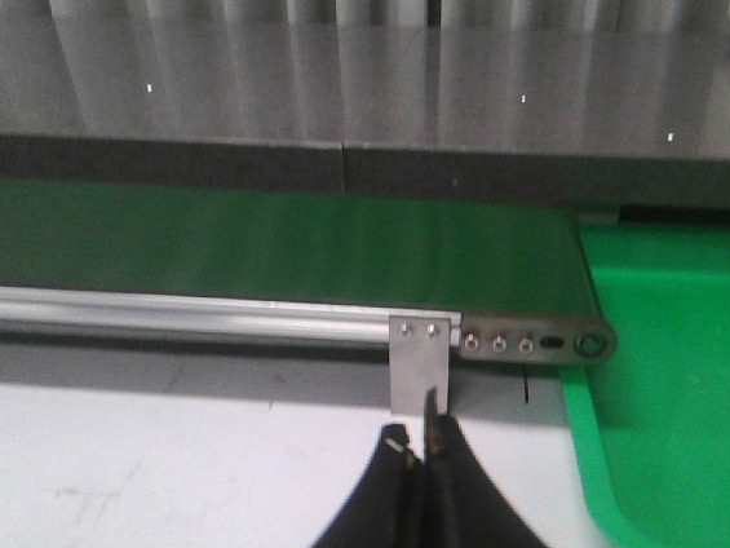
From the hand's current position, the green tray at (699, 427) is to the right.
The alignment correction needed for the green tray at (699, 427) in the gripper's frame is 0.160 meters right and 0.127 meters down.
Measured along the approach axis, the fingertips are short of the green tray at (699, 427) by 0.218 meters.
